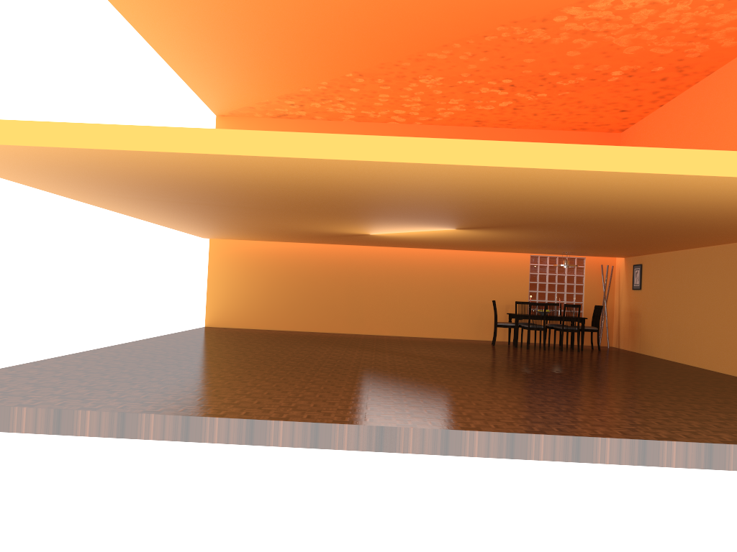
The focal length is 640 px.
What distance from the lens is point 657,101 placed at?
1047 centimetres

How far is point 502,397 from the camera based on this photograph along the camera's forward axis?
554 centimetres

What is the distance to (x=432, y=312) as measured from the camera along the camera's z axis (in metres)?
12.5

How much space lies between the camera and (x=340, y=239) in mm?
10910

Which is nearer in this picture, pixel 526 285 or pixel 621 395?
pixel 621 395

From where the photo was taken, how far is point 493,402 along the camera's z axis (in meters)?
5.22

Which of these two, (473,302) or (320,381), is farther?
(473,302)

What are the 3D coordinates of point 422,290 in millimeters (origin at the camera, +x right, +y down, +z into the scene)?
(1051, 289, 12515)

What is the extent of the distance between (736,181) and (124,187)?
16.4 feet

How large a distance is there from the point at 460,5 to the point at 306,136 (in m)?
4.12

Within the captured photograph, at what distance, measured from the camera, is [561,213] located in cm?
622

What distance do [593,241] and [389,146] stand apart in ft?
18.7

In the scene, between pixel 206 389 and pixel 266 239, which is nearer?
pixel 206 389

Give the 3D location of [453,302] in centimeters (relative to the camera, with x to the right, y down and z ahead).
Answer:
(166, 53, 1250)

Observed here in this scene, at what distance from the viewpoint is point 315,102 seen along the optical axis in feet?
37.5

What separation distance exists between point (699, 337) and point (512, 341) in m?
3.91

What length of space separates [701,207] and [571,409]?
2.08 meters

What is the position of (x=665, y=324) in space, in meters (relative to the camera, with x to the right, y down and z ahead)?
(4.74, 0.78, 10.18)

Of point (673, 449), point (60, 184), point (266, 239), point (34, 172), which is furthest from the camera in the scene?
point (266, 239)

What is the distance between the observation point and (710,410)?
5.34 metres

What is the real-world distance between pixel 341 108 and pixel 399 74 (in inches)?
88.0

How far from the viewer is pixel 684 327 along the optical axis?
954 cm

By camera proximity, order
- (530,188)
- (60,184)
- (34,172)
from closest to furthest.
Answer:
(530,188) → (34,172) → (60,184)
